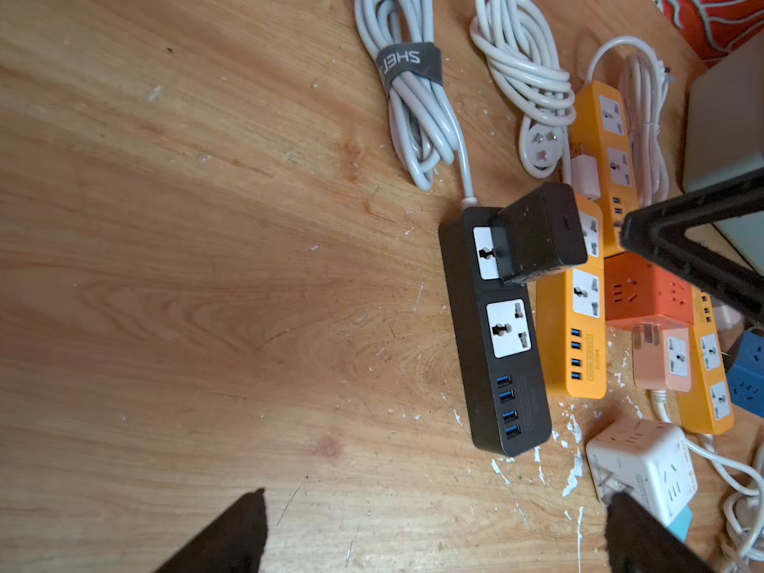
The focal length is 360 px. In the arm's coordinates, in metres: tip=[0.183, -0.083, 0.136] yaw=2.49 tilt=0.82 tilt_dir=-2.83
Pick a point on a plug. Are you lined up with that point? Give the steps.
Plug: pixel (639, 455)
Going straight down, the gripper lands at: (317, 438)
Error right in the picture ≈ 0.226 m
Error up in the picture ≈ -0.024 m
Picture right, in the arm's axes = (cos(yaw), sin(yaw)) = (cos(2.49), sin(2.49)) = (-0.795, 0.606)
Picture up, in the arm's axes = (-sin(yaw), cos(yaw)) = (-0.606, -0.795)
Move = error right × picture right + error up × picture up = 0.226 × (-0.795, 0.606) + (-0.024) × (-0.606, -0.795) = (-0.165, 0.156) m
Target = tip + move = (0.183, -0.083) + (-0.165, 0.156) = (0.018, 0.073) m
Length of the move = √((-0.165)² + 0.156²) = 0.227 m
Lined up (within 0.02 m)? 0.227 ≥ 0.02, so no
